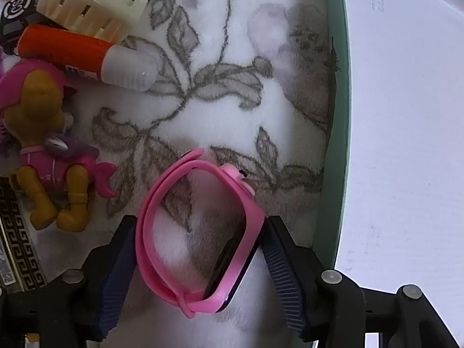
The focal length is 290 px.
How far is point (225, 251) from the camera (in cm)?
11.2
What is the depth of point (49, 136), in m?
0.105
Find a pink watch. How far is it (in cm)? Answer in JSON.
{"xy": [233, 261], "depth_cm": 10.0}
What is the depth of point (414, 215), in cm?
11.7
